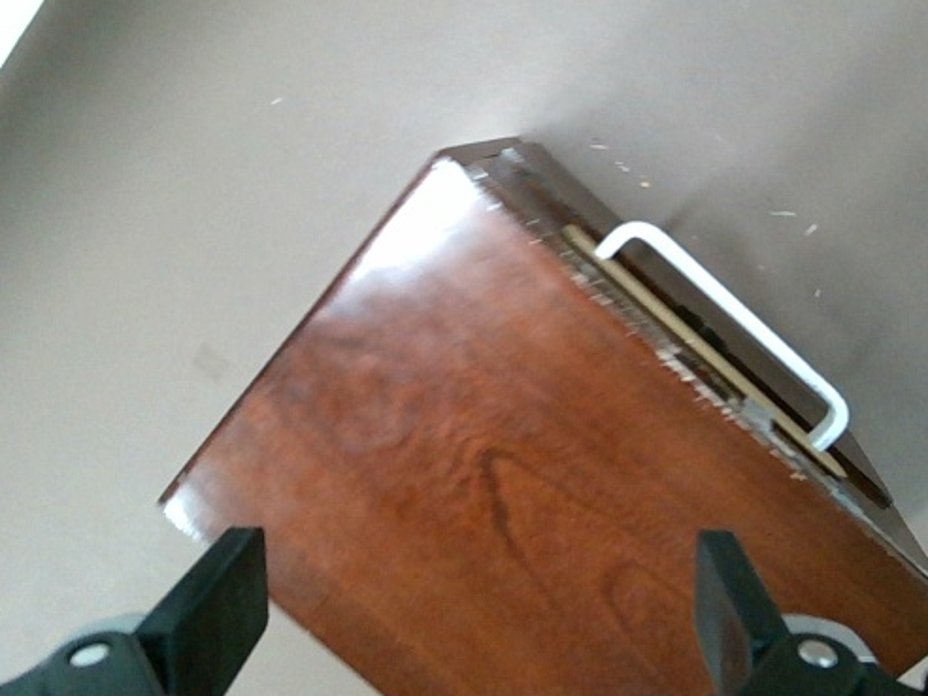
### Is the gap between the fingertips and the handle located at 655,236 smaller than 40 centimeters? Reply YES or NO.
YES.

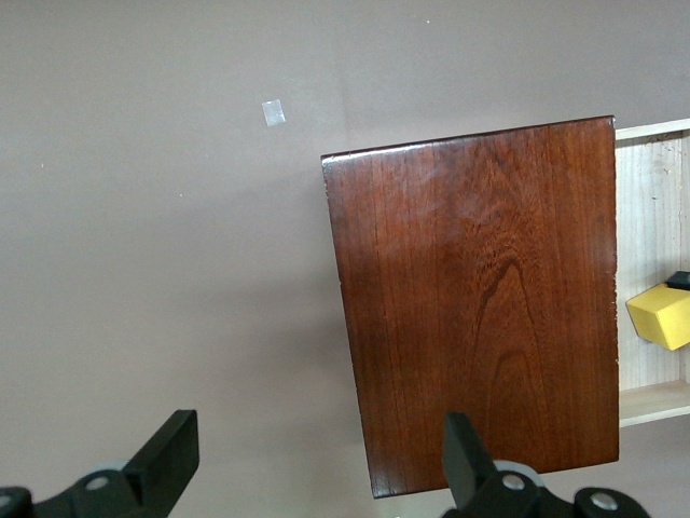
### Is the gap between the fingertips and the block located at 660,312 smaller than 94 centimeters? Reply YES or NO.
YES.

